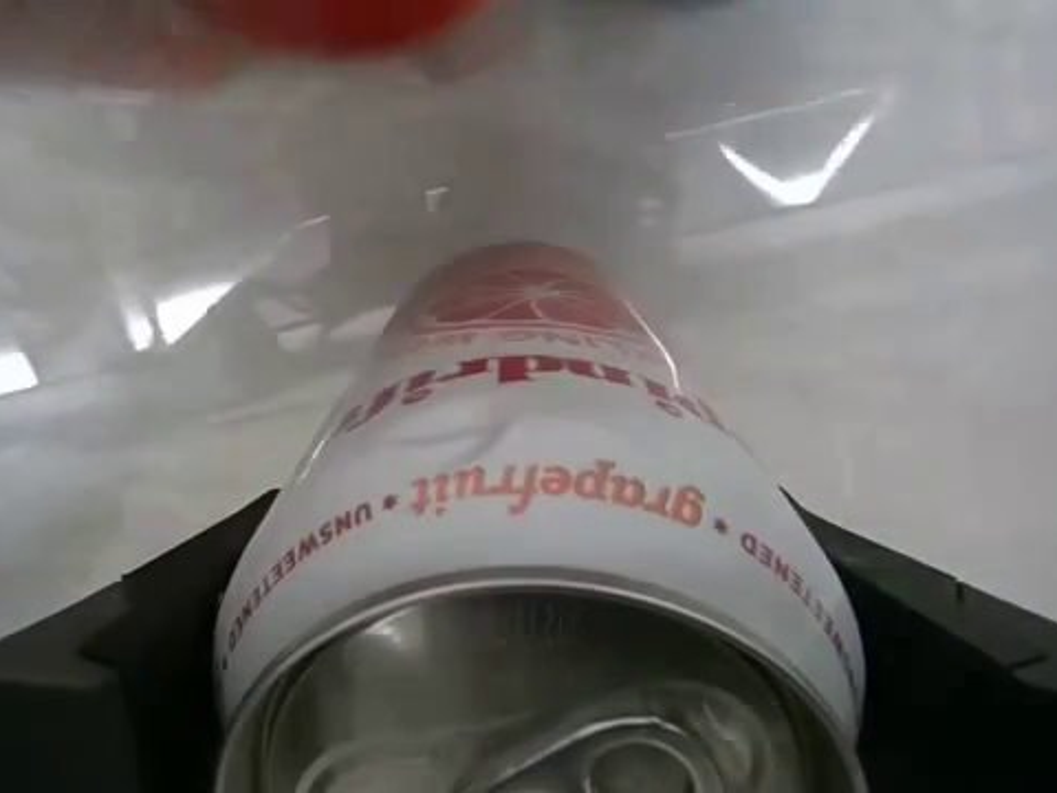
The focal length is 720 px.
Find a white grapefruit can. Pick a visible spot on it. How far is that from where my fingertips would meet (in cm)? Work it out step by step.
Where the fingertips would meet: at (525, 526), depth ≈ 11.0 cm
White grapefruit can: at (525, 465), depth ≈ 6.6 cm
Ahead = object depth − fingertip depth = 6.6 − 11.0 = -4.4 cm
Right of the fingertips ≈ -0.4 cm
Down from the fingertips ≈ -1.3 cm
Straight-line distance = √(ahead² + right² + down²) = √((-4.4)² + (-0.4)² + (-1.3)²) = 4.6 cm
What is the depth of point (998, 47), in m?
0.174
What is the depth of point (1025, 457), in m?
0.211
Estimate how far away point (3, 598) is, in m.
0.248
